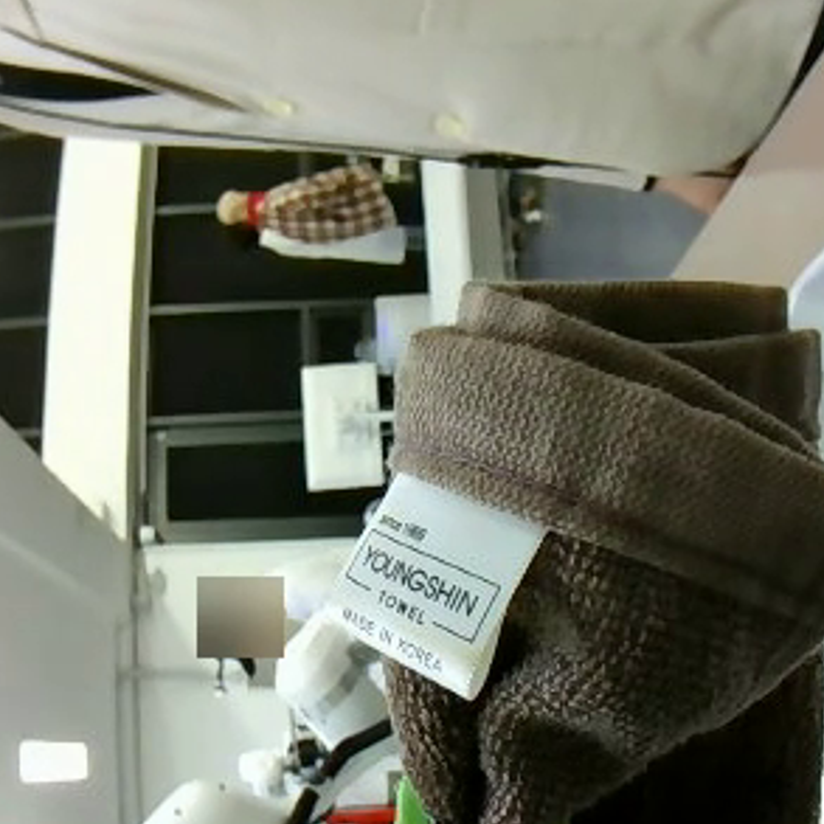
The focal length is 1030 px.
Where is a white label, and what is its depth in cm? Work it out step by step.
Pixel: (423, 591)
Opposite edges: (397, 660), (463, 499)
Size in the image = √((463 - 397)² + (660 - 499)²) = 174 px
True size ≈ 2.0 cm
Distance from the camera = focal length × true size / size in the image = 1030 × 2.0 / 174 = 11.8 cm
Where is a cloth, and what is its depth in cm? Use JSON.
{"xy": [634, 414], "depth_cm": 10.6}
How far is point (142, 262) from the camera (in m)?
5.25
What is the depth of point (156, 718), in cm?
517.9
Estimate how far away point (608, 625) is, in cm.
10.9
